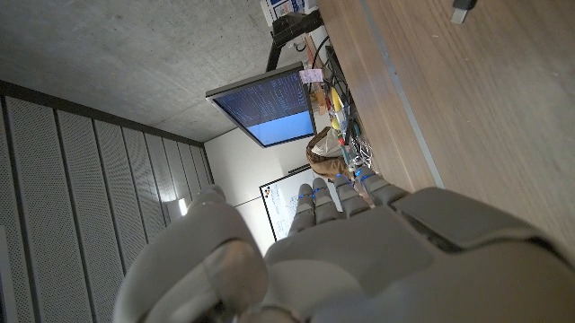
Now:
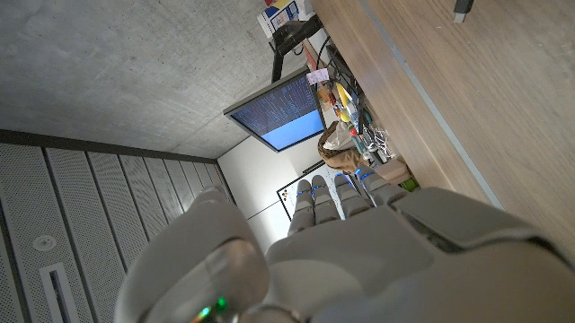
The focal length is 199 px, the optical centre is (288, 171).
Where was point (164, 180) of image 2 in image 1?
[142, 155]
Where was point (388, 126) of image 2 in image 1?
[373, 143]
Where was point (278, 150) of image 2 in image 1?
[264, 145]
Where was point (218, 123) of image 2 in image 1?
[209, 106]
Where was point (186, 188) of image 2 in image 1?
[165, 168]
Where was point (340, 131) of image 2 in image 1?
[330, 137]
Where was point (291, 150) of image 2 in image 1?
[278, 148]
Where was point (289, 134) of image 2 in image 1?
[277, 131]
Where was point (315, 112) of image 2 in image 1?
[306, 113]
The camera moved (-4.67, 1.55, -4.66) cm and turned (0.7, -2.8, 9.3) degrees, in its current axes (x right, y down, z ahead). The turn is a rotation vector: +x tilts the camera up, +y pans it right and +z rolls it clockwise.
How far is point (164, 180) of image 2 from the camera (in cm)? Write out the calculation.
Same point in image 1: (142, 155)
Lens distortion: small
Corrected for the turn = (142, 155) rotated by (-0.7, 2.8, -9.3) degrees = (156, 180)
Parallax in x = 156 - 164 = -8 px, too small to triangulate
Estimated depth ≈ 182.9 cm
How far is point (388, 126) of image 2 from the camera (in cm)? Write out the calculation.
Same point in image 1: (373, 143)
Lens distortion: small
Corrected for the turn = (373, 143) rotated by (-0.7, 2.8, -9.3) degrees = (379, 130)
Parallax in x = 379 - 388 = -9 px, too small to triangulate
Estimated depth ≈ 55.2 cm
